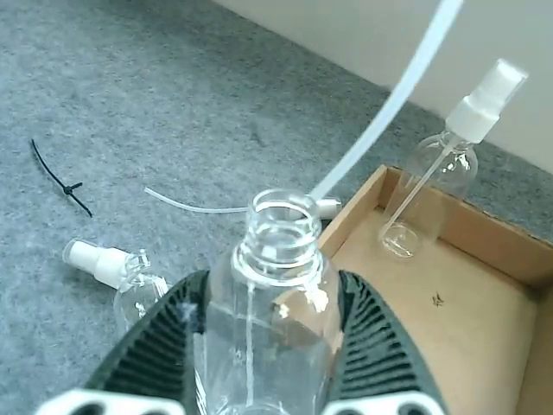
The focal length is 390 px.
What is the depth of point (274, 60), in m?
0.483
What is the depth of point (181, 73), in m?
0.435
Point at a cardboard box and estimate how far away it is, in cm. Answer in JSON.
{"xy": [485, 341], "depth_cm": 25.8}
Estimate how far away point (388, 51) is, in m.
0.452
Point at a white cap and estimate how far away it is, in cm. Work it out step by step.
Pixel: (475, 114)
Edges: (473, 89), (500, 111)
Span in the image = √((500 - 473)² + (111 - 89)²) = 35 px
True span ≈ 1.8 cm
Distance = focal length · true span / span in the image = 390 · 1.8 / 35 = 20.1 cm
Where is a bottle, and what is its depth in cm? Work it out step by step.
Pixel: (442, 164)
Edges: (396, 254), (496, 62)
Span in the image = √((496 - 396)² + (254 - 62)²) = 216 px
True span ≈ 14.5 cm
Distance = focal length · true span / span in the image = 390 · 14.5 / 216 = 26.2 cm
